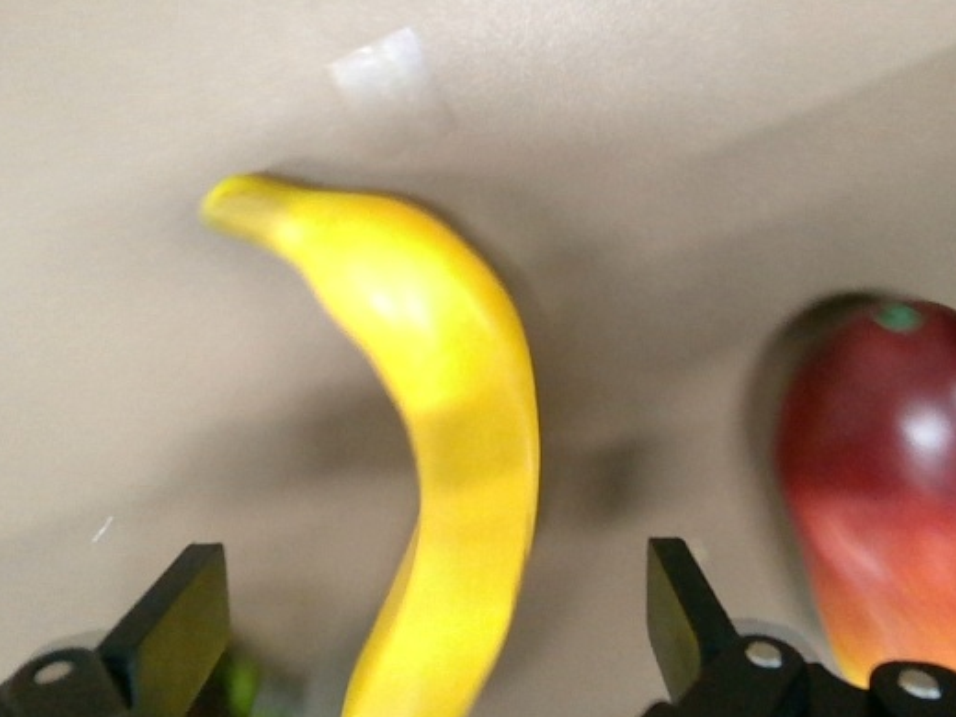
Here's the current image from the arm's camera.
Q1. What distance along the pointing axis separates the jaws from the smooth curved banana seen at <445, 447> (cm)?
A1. 1.2 cm in the pointing direction.

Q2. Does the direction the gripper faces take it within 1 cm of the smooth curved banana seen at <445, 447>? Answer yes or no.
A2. No

